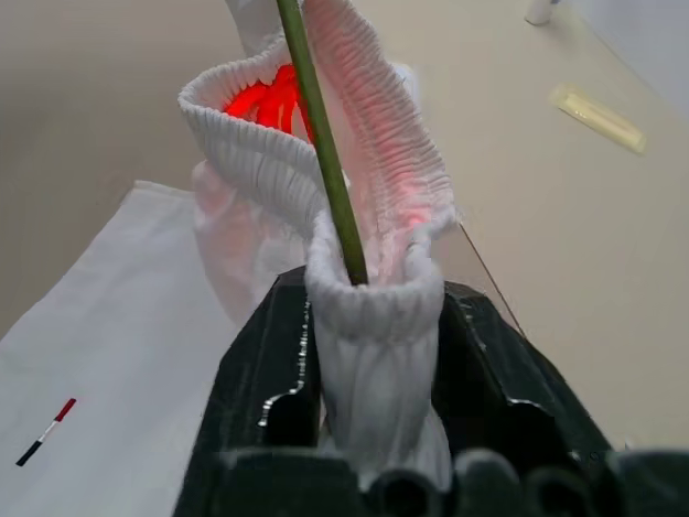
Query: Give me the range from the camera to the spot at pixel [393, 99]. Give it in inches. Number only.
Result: 4.8
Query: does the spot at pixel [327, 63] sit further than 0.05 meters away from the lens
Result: yep
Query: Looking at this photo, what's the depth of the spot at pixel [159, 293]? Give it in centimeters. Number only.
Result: 26.9
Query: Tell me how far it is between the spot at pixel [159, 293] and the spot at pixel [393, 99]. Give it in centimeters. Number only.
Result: 20.7
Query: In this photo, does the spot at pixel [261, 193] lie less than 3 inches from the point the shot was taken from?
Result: nope
